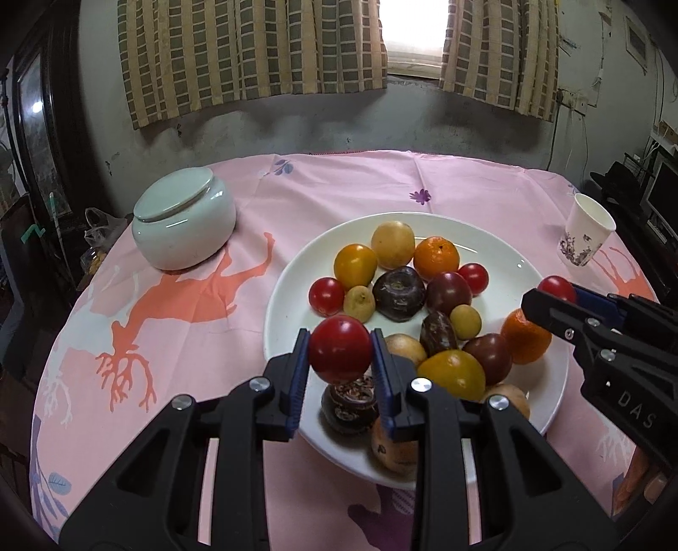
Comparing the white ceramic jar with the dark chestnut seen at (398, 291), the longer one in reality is the white ceramic jar.
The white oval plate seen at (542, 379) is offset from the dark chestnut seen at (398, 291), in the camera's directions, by 12 centimetres to the right, 7 centimetres down and 6 centimetres back.
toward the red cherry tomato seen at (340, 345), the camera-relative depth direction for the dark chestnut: closer
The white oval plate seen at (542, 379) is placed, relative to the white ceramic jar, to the right in this shot.
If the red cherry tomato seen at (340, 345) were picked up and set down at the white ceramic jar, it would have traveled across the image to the left.
